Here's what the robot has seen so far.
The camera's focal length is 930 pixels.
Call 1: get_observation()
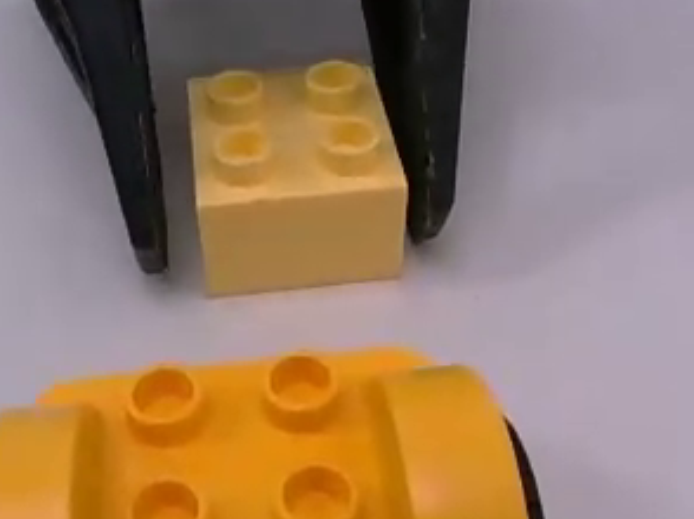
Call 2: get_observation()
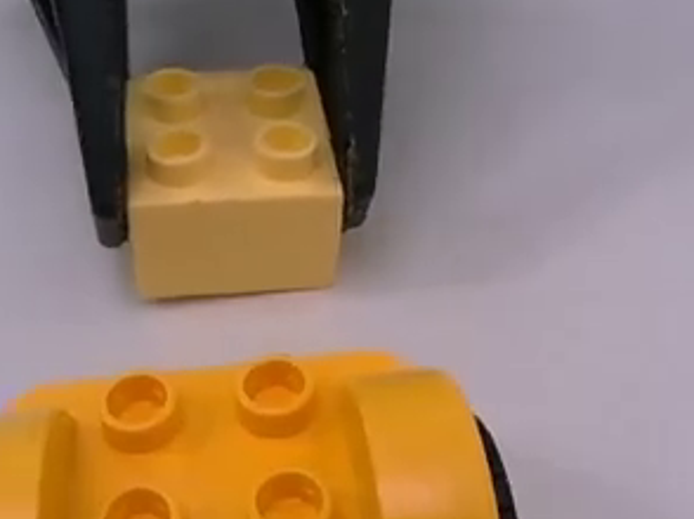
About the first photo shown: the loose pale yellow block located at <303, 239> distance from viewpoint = 15 centimeters
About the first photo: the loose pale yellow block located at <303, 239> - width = 3 centimeters
